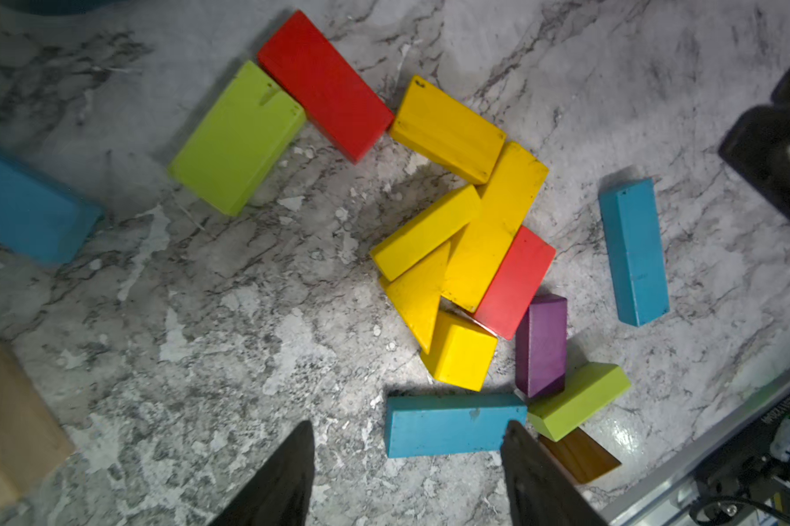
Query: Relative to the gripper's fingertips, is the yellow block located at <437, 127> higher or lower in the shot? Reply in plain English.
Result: In the shot, the yellow block located at <437, 127> appears higher than the gripper's fingertips.
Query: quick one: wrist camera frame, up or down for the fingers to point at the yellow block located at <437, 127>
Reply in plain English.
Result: Shift up.
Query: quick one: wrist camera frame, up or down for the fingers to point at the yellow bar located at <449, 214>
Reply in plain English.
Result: Shift up.
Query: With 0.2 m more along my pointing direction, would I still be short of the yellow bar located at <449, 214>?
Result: no
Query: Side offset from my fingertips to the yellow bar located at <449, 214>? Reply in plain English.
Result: It comes to 0.02 m to the right.
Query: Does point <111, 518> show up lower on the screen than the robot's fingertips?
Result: Yes.
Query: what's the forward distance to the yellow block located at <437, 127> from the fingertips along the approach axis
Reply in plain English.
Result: I'd say 0.10 m.
